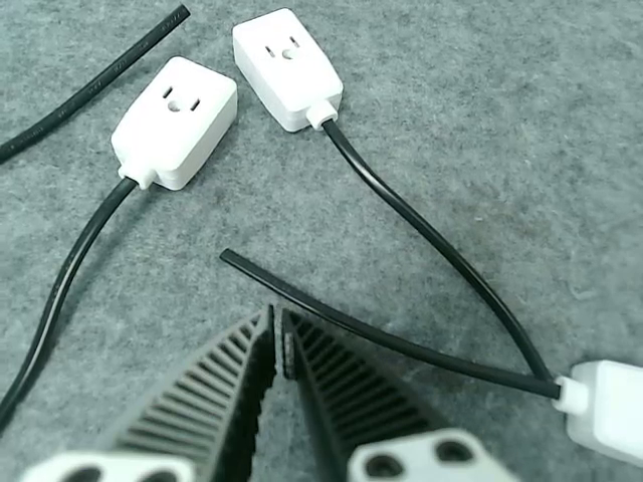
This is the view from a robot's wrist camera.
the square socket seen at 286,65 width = 3.2 cm
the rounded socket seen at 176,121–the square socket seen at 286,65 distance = 5.0 cm
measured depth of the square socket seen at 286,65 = 18.3 cm
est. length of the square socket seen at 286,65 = 5.3 cm
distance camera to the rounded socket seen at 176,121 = 16.6 cm
